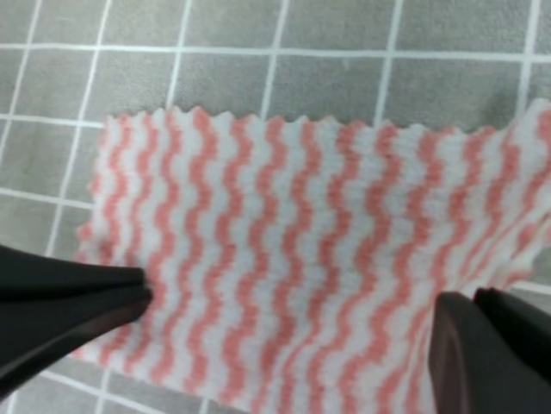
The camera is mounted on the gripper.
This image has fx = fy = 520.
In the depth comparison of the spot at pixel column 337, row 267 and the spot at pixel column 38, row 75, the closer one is the spot at pixel column 337, row 267.
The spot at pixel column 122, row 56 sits 24.3 centimetres from the camera.
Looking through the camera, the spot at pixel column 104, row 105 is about 24.1 centimetres away.
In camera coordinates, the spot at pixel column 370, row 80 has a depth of 19.6 centimetres.
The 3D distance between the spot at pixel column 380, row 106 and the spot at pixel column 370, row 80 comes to 1.1 centimetres.
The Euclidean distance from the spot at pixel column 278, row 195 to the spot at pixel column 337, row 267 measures 3.6 centimetres.
